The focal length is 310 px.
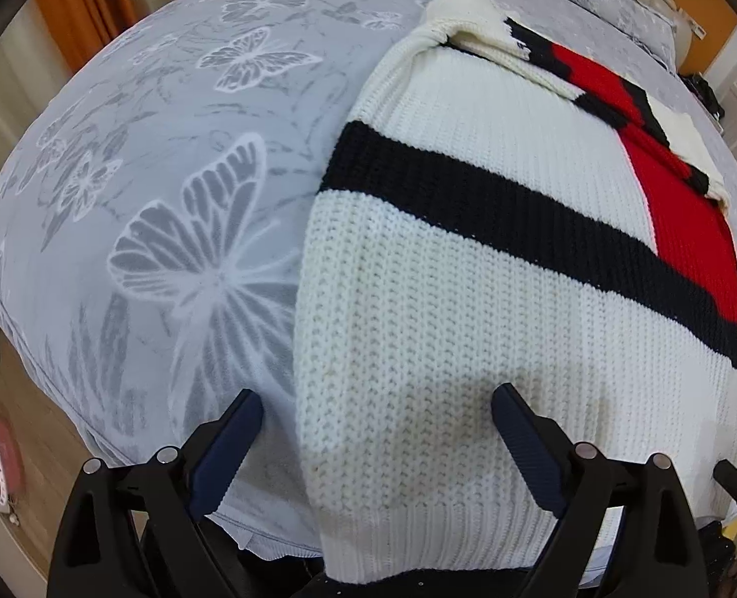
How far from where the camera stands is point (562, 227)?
0.13m

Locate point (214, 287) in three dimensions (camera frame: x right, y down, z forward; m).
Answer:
(-0.066, -0.005, 0.121)

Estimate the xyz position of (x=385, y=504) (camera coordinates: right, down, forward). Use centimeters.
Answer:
(0.6, 7.4, 9.3)

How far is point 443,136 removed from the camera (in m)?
0.15

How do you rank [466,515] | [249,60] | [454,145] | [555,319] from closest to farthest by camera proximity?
[466,515] < [555,319] < [454,145] < [249,60]

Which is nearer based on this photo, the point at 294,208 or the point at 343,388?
the point at 343,388

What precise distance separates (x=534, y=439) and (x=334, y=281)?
0.285 feet

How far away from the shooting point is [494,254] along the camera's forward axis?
0.409 ft

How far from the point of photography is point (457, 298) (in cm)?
11.8

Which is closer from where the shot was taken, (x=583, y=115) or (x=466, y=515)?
(x=466, y=515)

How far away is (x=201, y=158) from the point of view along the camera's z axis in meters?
0.14

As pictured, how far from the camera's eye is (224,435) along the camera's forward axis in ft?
0.26

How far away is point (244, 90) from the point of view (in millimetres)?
162

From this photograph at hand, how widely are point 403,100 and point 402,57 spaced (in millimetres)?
48

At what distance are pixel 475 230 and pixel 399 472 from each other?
0.341 feet

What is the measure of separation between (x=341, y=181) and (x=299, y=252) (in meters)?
0.04

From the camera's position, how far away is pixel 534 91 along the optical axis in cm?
17.8

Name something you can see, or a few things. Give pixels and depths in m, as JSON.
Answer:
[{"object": "white knit sweater", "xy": [456, 287], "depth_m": 0.119}, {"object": "bed", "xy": [176, 178], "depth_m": 0.137}]
